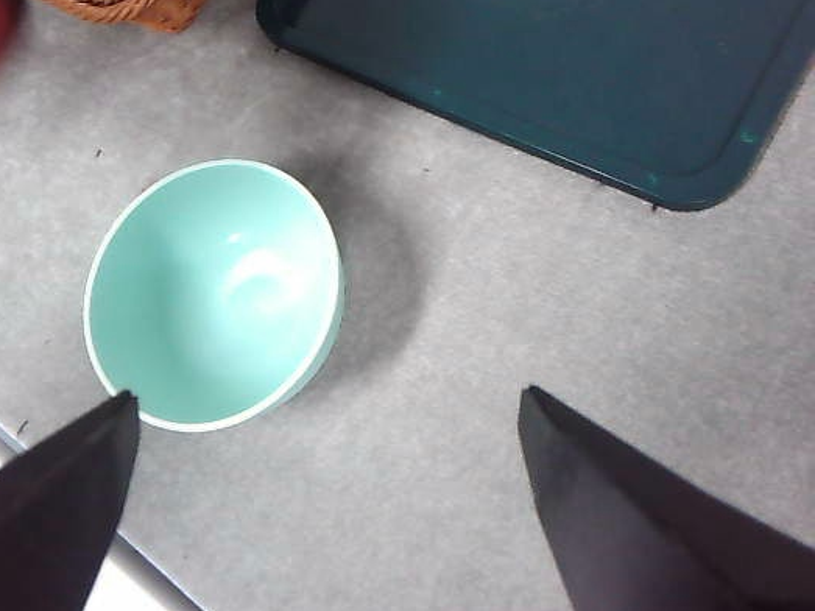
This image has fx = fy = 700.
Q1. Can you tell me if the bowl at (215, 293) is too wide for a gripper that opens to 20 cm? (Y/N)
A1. N.

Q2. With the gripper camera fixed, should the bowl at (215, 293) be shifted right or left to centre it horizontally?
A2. Right.

